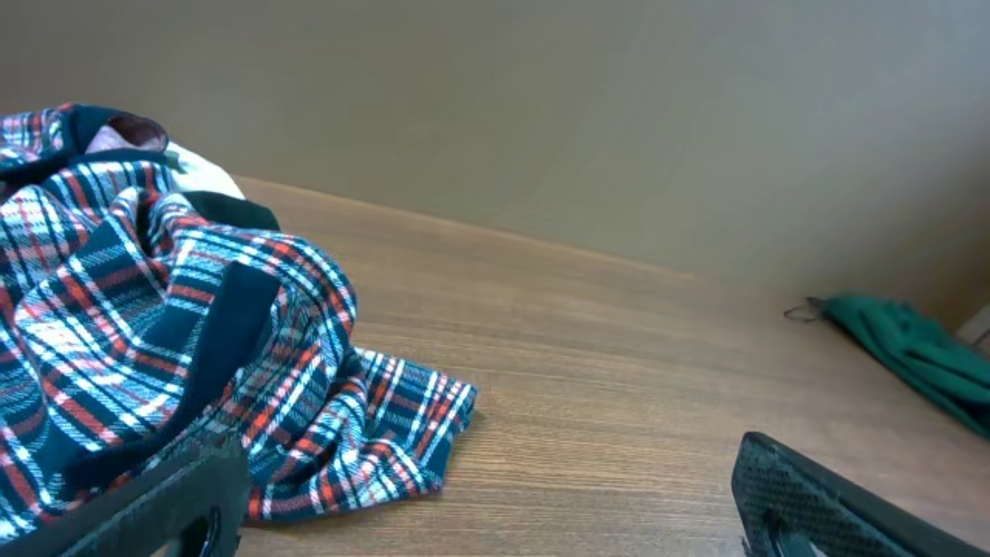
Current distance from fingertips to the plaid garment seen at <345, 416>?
The plaid garment seen at <345, 416> is located 19.0 cm from the end effector's fingertips.

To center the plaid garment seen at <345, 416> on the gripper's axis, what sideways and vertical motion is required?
To center the plaid garment seen at <345, 416> on the tool axis, the gripper moves 7.9 cm to the left and 10.9 cm down.

